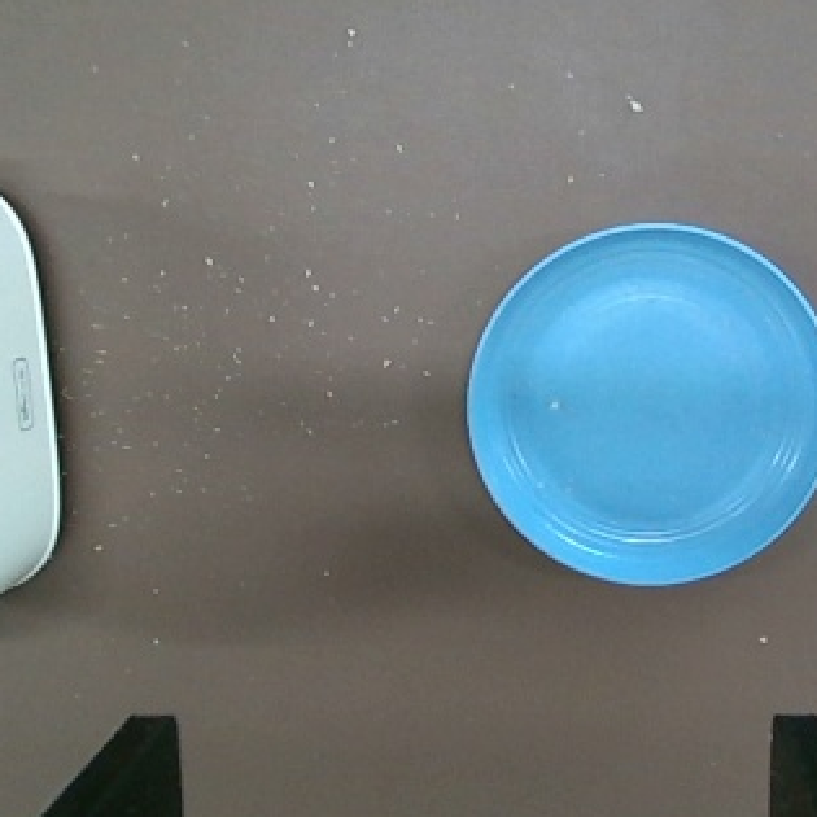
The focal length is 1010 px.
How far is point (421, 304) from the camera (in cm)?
55.3
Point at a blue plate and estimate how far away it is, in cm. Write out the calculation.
Pixel: (652, 400)
Opposite edges: (652, 224), (652, 582)
Span in the image = 582 - 224 = 358 px
Physical span ≈ 19.7 cm
Distance = focal length · physical span / span in the image = 1010 · 19.7 / 358 = 55.6 cm
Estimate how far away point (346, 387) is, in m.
0.560
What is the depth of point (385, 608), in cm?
58.1
